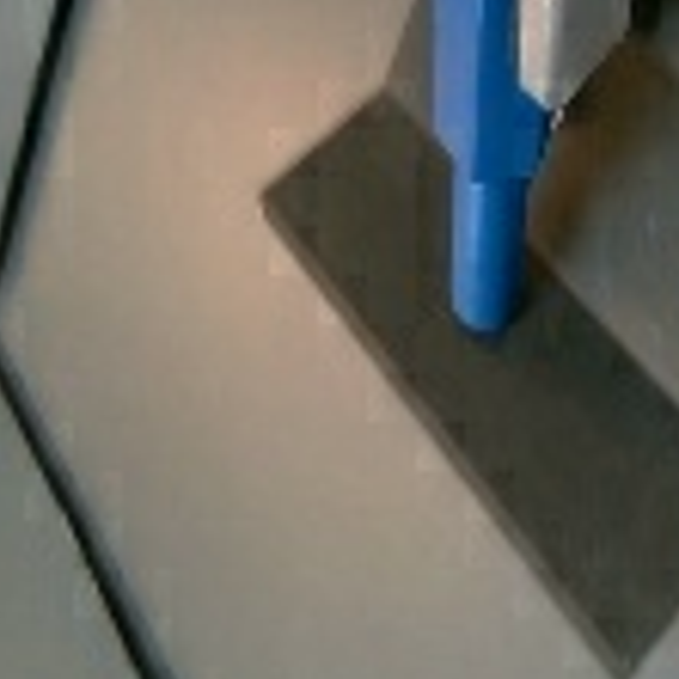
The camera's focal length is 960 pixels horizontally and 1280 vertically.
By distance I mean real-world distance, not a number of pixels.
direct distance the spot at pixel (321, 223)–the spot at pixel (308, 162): 1.6 centimeters
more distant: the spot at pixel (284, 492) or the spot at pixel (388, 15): The spot at pixel (284, 492)
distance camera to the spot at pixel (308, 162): 23.9 centimeters
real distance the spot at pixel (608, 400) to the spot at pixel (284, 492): 12.0 centimeters
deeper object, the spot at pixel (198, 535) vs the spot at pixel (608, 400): The spot at pixel (198, 535)
